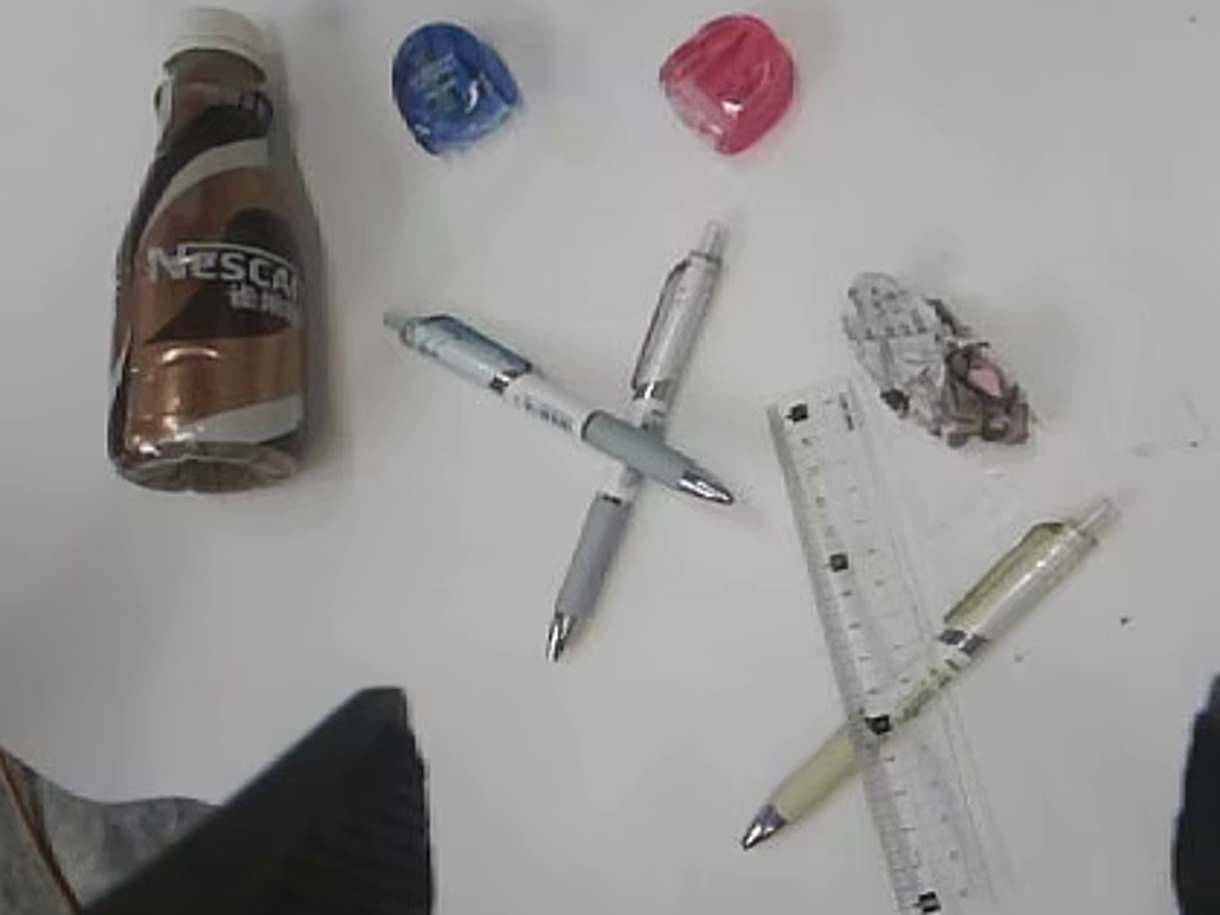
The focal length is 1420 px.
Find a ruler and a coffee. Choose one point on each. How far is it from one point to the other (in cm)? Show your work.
Ruler: at (875, 643), depth ≈ 42.8 cm
Coffee: at (210, 286), depth ≈ 46.0 cm
Difference in the image plane ≈ 23.9 cm
Depth difference = 46.0 - 42.8 = 3.2 cm
Distance = √(difference in the image plane² + depth difference²) = √(23.9² + 3.2²) = 24.1 cm
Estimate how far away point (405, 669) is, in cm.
47.7
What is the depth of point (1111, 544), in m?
0.419
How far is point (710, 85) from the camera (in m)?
0.459
